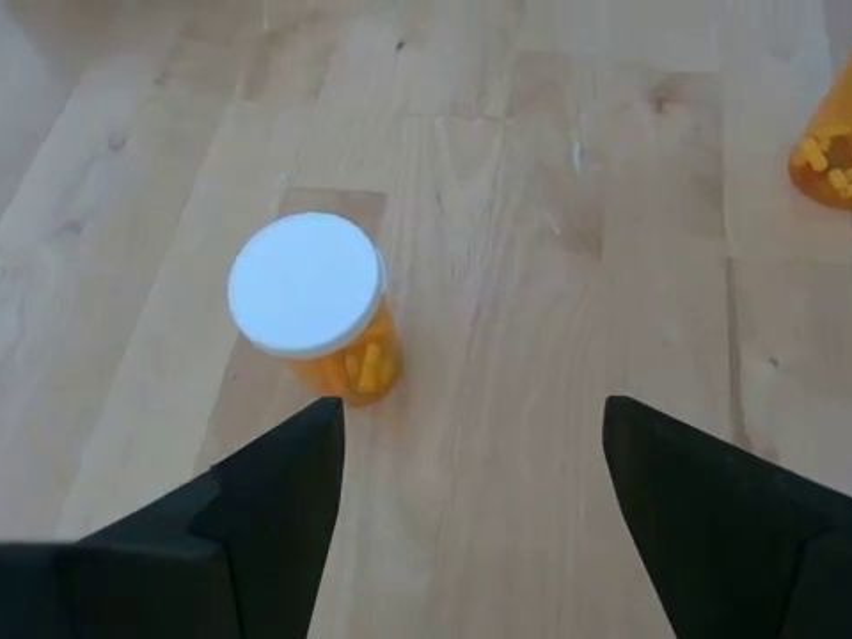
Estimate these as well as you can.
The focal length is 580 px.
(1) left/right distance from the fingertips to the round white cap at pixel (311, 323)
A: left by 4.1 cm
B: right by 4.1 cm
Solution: A
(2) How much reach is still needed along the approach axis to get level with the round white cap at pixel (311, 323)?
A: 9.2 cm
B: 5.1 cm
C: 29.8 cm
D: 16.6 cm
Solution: B
